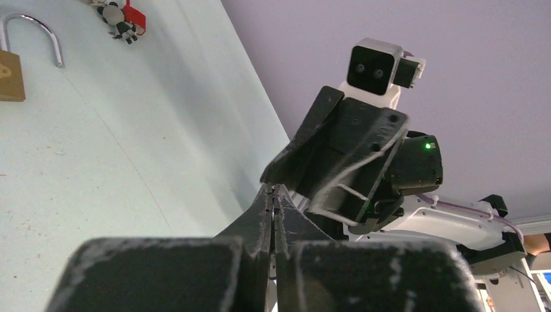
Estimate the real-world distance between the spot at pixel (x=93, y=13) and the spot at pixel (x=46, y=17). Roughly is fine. About 7 cm, straight-line.
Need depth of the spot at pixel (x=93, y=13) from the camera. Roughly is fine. It's roughly 39 cm from the lens.
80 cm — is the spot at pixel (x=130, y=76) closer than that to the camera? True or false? True
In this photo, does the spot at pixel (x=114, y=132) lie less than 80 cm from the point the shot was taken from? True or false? True
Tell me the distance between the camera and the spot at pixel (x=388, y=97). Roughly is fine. Maybe 24 cm.
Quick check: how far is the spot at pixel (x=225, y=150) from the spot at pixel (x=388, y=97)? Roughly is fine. Approximately 35 cm.
